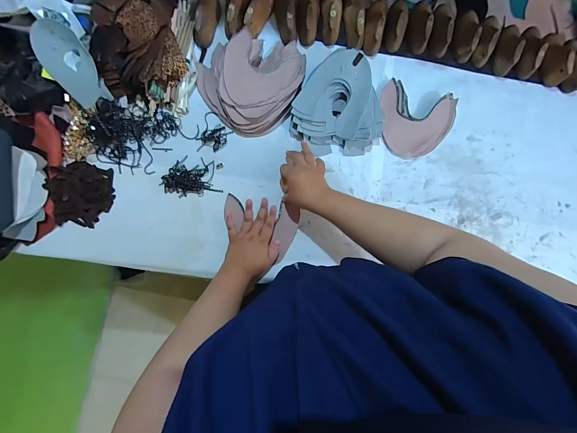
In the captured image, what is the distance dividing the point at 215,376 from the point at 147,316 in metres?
1.32

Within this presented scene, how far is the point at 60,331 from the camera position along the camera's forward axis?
1078 millimetres

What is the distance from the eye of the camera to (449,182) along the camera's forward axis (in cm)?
65.6

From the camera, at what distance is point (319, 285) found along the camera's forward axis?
0.33 meters

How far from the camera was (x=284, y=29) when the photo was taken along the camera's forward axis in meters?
0.64

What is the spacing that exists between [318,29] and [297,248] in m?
0.53

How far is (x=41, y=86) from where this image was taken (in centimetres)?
54.3

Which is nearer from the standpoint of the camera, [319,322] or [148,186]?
[319,322]

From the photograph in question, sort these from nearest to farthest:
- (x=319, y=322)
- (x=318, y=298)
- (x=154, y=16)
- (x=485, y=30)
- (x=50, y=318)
(x=319, y=322) → (x=318, y=298) → (x=154, y=16) → (x=485, y=30) → (x=50, y=318)

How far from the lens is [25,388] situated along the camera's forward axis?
95.8cm

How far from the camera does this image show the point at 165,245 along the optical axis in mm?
593

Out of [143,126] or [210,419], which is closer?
[210,419]

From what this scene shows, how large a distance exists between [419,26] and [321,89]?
0.29 meters

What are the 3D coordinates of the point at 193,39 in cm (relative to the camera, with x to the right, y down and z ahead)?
(-22.1, -41.2, 63.7)

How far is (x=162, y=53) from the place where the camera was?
0.58 meters

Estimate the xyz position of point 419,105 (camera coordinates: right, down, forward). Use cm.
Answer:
(31.5, -26.6, 65.6)

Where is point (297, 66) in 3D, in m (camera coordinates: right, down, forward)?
(0.020, -0.337, 0.616)

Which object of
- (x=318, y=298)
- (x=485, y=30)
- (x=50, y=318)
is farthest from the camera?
(x=50, y=318)

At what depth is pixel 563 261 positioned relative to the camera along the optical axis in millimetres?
644

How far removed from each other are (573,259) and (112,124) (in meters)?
1.10

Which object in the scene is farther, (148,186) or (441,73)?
(441,73)

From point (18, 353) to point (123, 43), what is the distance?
3.466ft

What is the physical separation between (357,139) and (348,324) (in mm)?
450
